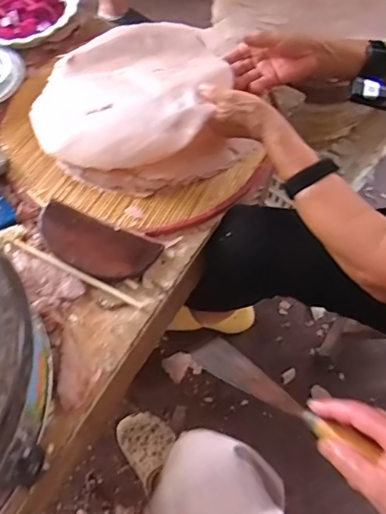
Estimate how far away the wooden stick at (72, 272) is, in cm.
65.1
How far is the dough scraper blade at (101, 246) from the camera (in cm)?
66.2
